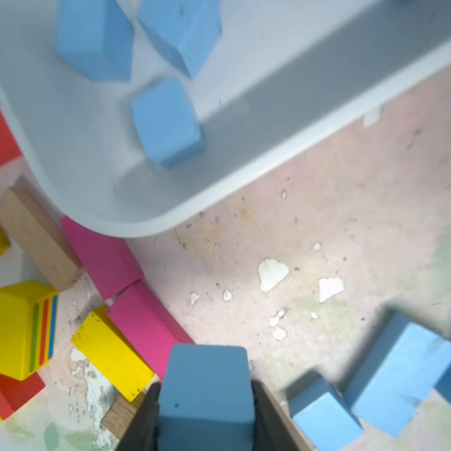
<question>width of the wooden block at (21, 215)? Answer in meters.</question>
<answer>0.031 m</answer>
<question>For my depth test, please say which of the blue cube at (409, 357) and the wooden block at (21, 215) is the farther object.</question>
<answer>the wooden block</answer>
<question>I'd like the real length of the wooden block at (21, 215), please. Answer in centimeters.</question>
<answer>8.2 cm</answer>
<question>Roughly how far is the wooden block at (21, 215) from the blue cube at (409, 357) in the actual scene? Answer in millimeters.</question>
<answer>266 mm</answer>
